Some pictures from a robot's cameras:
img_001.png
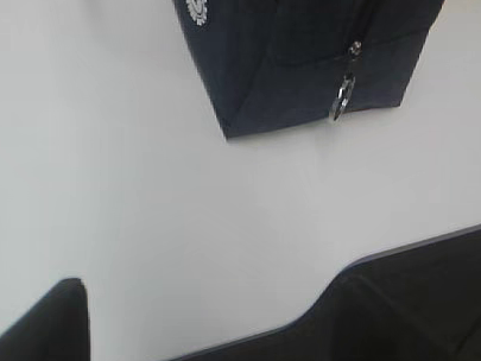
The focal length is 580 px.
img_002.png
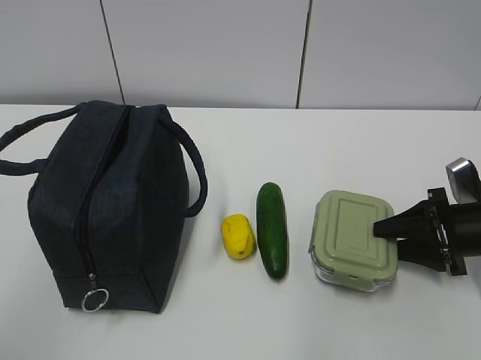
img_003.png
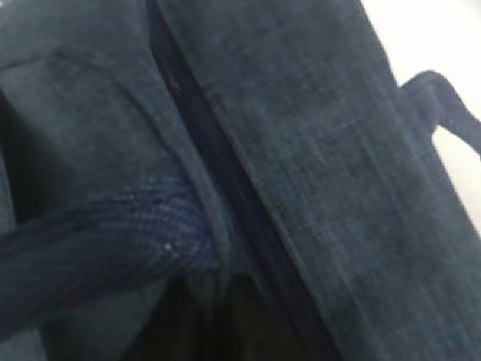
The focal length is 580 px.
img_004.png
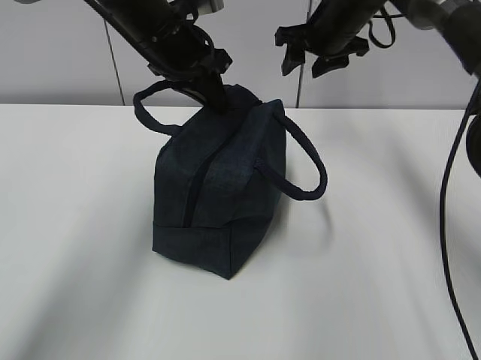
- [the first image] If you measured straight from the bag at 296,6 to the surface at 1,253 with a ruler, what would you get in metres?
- 0.21m
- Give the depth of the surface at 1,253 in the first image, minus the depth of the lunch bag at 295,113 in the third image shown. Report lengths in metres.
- 0.19m
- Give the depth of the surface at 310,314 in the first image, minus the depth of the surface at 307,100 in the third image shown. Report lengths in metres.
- 0.21m
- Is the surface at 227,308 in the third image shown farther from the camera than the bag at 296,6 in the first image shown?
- No
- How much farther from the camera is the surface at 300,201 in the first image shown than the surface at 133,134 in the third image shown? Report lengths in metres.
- 0.24m
